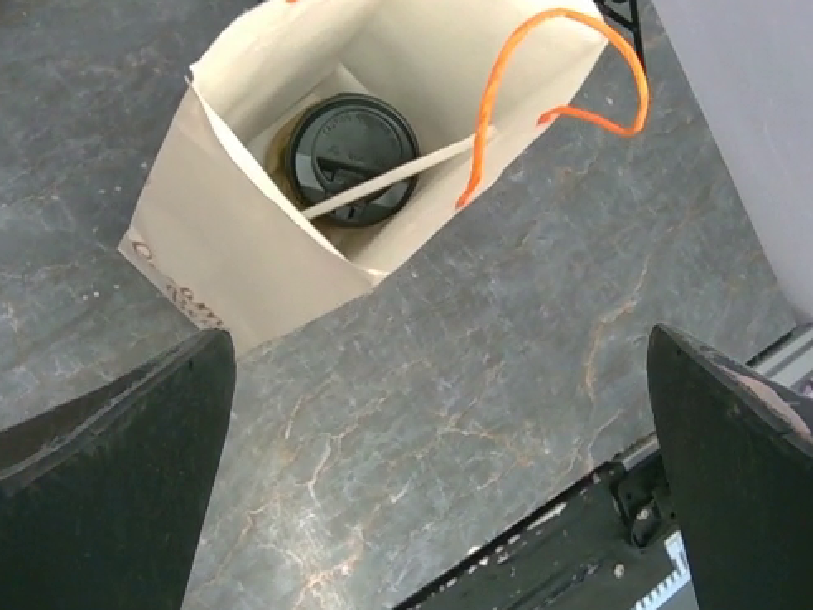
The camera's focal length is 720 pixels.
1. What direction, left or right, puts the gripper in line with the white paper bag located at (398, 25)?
left
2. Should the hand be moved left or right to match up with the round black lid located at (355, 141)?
left
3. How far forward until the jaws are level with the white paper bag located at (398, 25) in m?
0.346 m
